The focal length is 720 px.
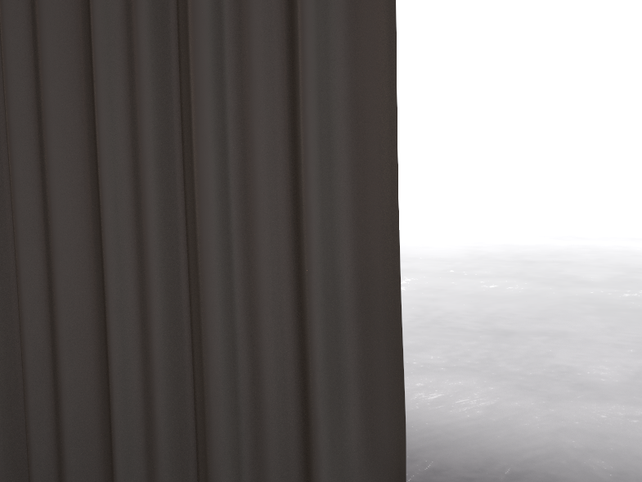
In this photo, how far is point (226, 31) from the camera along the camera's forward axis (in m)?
0.67

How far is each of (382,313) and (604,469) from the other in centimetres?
191

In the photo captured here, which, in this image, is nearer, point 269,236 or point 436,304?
point 269,236

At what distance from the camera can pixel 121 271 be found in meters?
0.74

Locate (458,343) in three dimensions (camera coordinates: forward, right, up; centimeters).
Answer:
(357, 67, -50)

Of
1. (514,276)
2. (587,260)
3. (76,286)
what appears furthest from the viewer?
(587,260)

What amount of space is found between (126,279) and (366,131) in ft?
0.98

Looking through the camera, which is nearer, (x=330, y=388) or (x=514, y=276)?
(x=330, y=388)

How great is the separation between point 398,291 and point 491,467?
183 centimetres

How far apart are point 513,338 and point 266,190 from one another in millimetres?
3179

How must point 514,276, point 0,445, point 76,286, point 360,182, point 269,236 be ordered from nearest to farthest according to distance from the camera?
1. point 360,182
2. point 269,236
3. point 76,286
4. point 0,445
5. point 514,276

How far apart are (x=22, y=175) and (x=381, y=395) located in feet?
1.42

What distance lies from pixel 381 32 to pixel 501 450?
205cm

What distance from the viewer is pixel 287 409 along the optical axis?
0.72 metres

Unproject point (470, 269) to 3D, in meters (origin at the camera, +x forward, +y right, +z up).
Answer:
(5.44, 1.11, -0.21)

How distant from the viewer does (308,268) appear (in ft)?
2.13

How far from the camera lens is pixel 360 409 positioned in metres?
0.68

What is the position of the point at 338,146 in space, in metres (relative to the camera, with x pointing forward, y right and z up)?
(0.64, 0.02, 0.08)

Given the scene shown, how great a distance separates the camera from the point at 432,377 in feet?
10.1

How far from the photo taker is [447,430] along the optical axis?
255 cm

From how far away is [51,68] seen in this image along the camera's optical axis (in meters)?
0.73

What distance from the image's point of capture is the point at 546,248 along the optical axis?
6.36m

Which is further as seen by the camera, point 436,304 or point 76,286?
point 436,304
